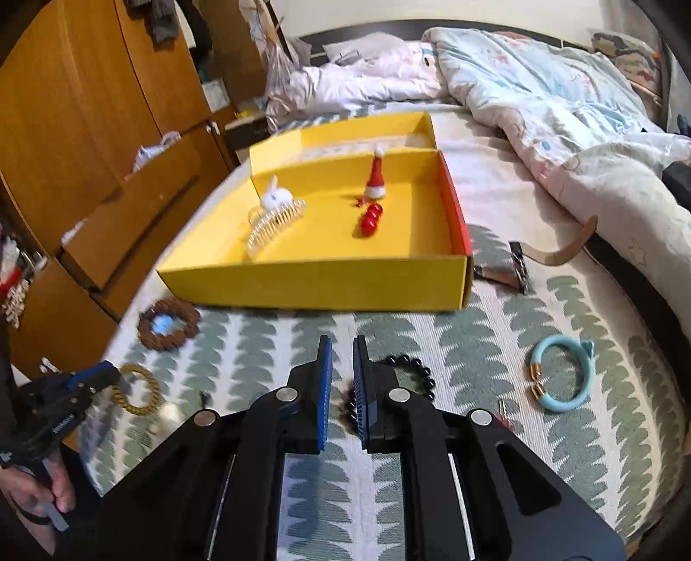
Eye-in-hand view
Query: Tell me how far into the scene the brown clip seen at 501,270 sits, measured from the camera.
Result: about 228 millimeters
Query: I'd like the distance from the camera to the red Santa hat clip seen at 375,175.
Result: about 340 millimeters
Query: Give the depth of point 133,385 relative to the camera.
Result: about 229 millimeters
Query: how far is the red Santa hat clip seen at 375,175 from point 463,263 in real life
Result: about 217 millimeters
